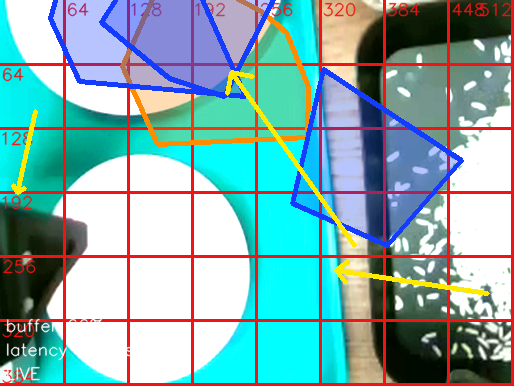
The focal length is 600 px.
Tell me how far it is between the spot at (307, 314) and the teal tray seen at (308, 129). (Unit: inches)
About 4.1 inches, straight-line.

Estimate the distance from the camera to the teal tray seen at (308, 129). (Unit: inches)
13.6 inches from the camera.

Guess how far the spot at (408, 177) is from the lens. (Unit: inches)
The spot at (408, 177) sits about 13.2 inches away.

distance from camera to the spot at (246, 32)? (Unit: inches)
13.8 inches or so.

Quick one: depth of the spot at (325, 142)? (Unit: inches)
Looks like 13.3 inches.

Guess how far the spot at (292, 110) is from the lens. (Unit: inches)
Close to 13.8 inches.

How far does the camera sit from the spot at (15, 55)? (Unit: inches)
15.5 inches from the camera.

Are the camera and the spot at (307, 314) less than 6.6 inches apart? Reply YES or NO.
NO

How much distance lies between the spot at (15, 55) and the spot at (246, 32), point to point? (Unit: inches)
Approximately 6.5 inches.

